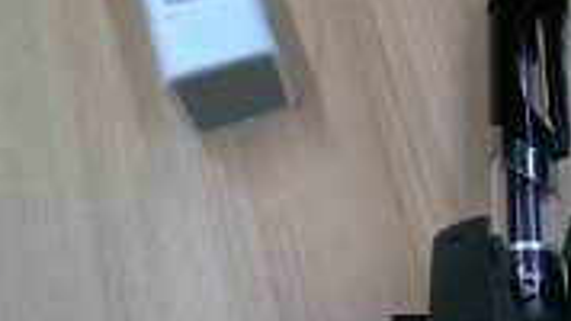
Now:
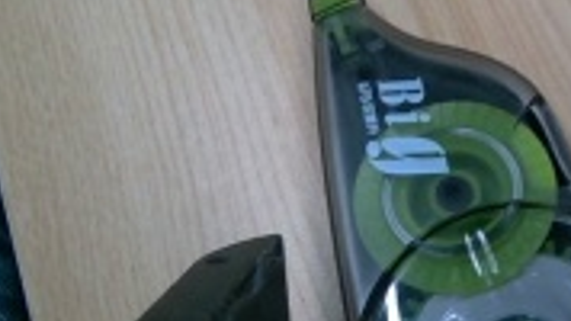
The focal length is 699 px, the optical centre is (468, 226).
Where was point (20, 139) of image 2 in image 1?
out of view
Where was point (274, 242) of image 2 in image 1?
on the gripper
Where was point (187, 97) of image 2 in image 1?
out of view
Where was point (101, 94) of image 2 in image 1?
out of view
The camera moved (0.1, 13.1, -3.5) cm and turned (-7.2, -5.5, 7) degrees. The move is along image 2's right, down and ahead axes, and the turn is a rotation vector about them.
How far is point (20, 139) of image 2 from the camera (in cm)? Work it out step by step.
Same point in image 1: out of view, so can't triangulate
Estimated depth ≈ 13.0 cm
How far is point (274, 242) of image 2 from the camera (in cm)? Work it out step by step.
Same point in image 1: it moves with the camera, so can't triangulate
Estimated depth ≈ 9.0 cm
